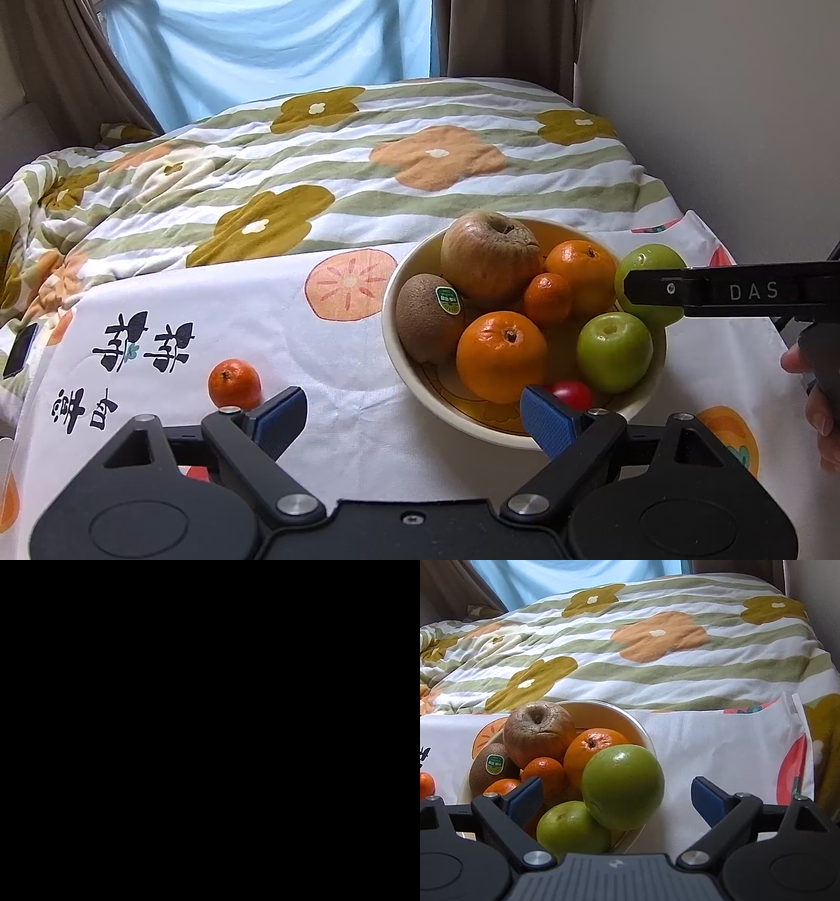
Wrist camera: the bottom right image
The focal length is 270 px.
From the viewpoint of this photo, the smaller green apple at (x=574, y=832) is 0.16 metres away.
Looking through the camera, the bowl at (x=641, y=730) is about 0.23 metres away.
Seen from the camera, the large green apple at (x=623, y=786) lies at a depth of 0.15 metres.
Looking through the camera, the spot at (x=751, y=606) is about 0.76 metres away.
Of the two, the spot at (x=454, y=763) and the spot at (x=599, y=589), the farther is the spot at (x=599, y=589).
Taking depth into account, the bowl at (x=641, y=730) and the smaller green apple at (x=574, y=832) are 0.11 metres apart.
The camera is separated from the spot at (x=600, y=592) by 1.05 metres.
The estimated depth of the spot at (x=788, y=775) from the camera is 0.19 metres.
